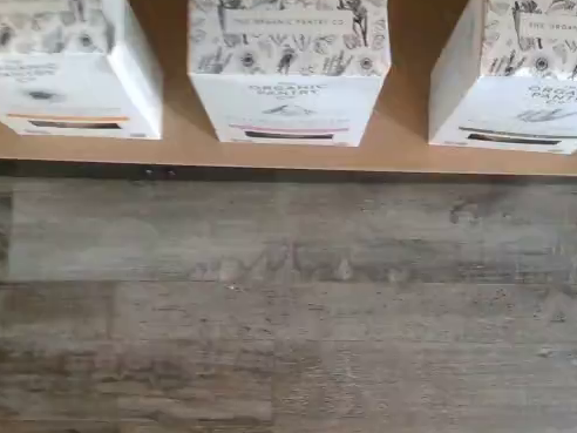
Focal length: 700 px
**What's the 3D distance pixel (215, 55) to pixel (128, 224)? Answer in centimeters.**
28.2 centimeters

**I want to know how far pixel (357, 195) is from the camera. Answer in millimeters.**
672 millimeters

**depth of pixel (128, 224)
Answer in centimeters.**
66.8 centimeters

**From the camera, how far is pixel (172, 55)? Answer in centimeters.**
61.8 centimeters

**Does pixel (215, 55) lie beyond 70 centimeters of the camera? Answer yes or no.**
No

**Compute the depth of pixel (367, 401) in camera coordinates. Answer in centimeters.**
63.9 centimeters

